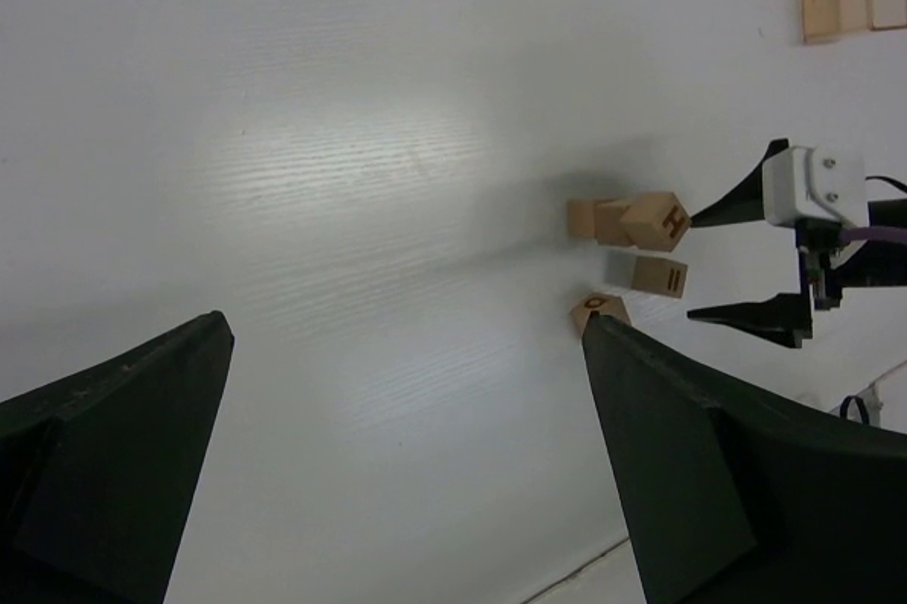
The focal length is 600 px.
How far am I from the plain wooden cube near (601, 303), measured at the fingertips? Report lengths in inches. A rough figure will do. 14 inches.
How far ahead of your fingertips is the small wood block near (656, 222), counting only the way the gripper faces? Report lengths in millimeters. 187 millimeters.
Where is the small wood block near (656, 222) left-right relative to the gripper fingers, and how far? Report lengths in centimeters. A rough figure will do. Right: 16 centimeters.
